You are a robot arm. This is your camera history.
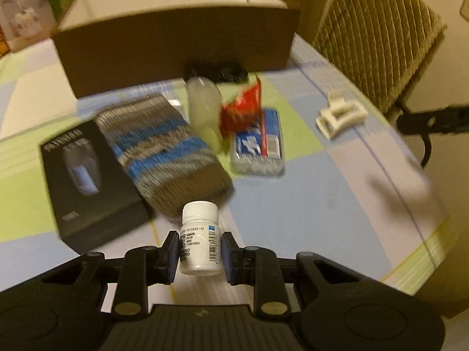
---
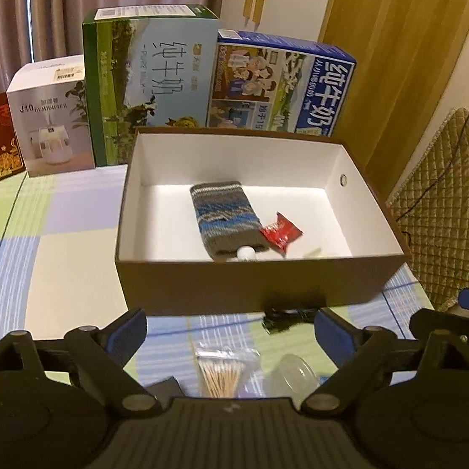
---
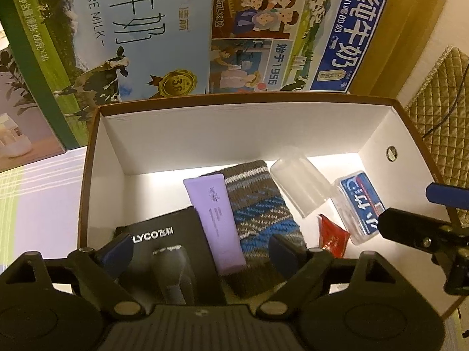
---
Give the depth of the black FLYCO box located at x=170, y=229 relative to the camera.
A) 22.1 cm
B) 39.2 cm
A
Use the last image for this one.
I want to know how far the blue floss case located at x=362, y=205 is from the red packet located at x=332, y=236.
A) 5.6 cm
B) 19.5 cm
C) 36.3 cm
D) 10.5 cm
A
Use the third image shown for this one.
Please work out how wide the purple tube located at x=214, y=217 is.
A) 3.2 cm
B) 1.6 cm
A
